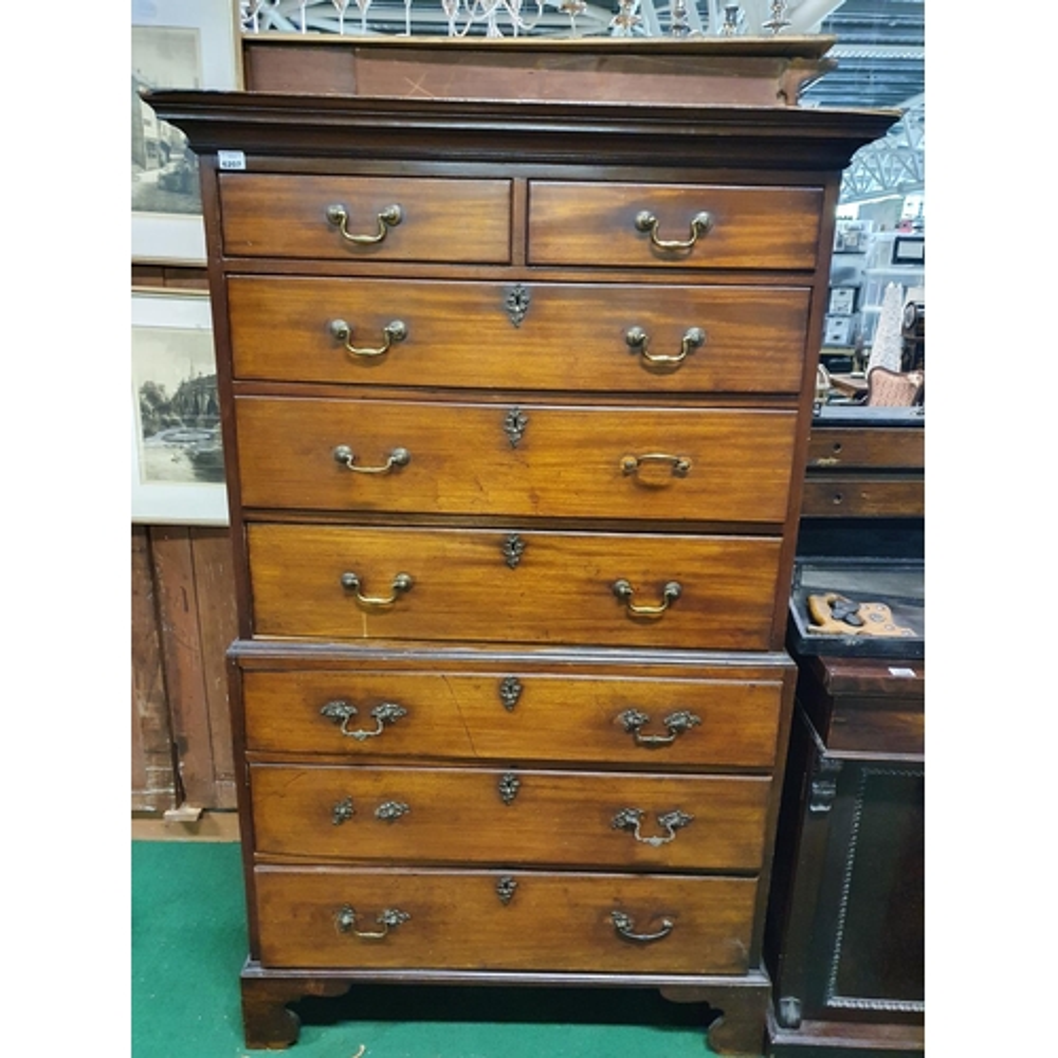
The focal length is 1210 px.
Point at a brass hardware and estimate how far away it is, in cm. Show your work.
Location: (350, 714)
Endpoints: (320, 714), (405, 716)
Apparent size = sqrt((405 - 320)^2 + (716 - 714)^2) = 85 px
Physical size: about 15.7 cm
Depth = focal length * physical size / apparent size = 1210 * 15.7 / 85 = 223.5 cm
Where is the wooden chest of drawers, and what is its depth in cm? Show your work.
Location: (515, 530)
Endpoints: (506, 978), (523, 106)
Apparent size = sqrt((523 - 506)^2 + (978 - 106)^2) = 872 px
Physical size: about 155.1 cm
Depth = focal length * physical size / apparent size = 1210 * 155.1 / 872 = 215.2 cm
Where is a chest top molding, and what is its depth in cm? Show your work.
Location: (519, 130)
Endpoints: (144, 98), (874, 136)
Apparent size = sqrt((874 - 144)^2 + (136 - 98)^2) = 731 px
Physical size: about 118.3 cm
Depth = focal length * physical size / apparent size = 1210 * 118.3 / 731 = 195.8 cm
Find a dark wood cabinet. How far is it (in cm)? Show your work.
Location: (853, 771)
Endpoints: (841, 1056), (866, 409)
Apparent size = sqrt((866 - 841)^2 + (1056 - 409)^2) = 647 px
Physical size: about 125.4 cm
Depth = focal length * physical size / apparent size = 1210 * 125.4 / 647 = 234.5 cm
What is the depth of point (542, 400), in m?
2.091
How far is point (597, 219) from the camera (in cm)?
201.8
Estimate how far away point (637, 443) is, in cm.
211.1
